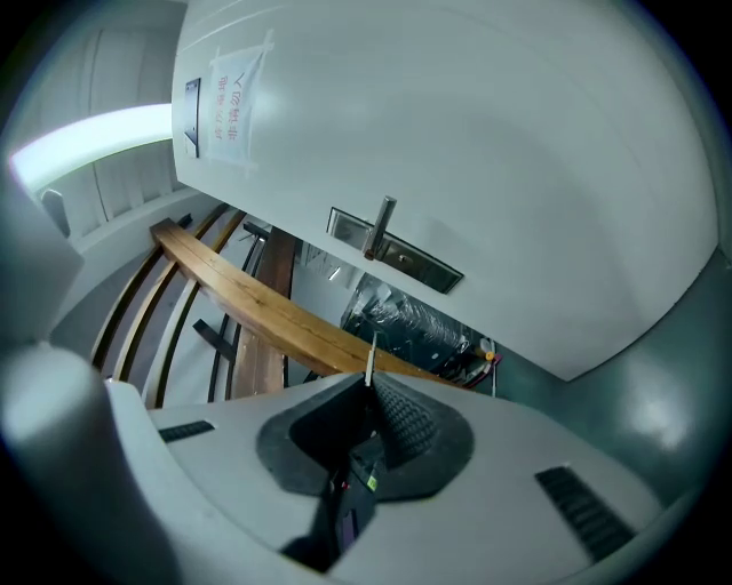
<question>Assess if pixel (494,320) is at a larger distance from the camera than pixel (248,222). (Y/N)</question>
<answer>N</answer>
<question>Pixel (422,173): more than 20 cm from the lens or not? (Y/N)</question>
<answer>Y</answer>
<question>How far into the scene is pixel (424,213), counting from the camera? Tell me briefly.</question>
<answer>Somewhere near 32.0 cm.</answer>
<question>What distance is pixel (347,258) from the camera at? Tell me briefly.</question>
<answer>The camera is 46.5 cm from pixel (347,258).</answer>
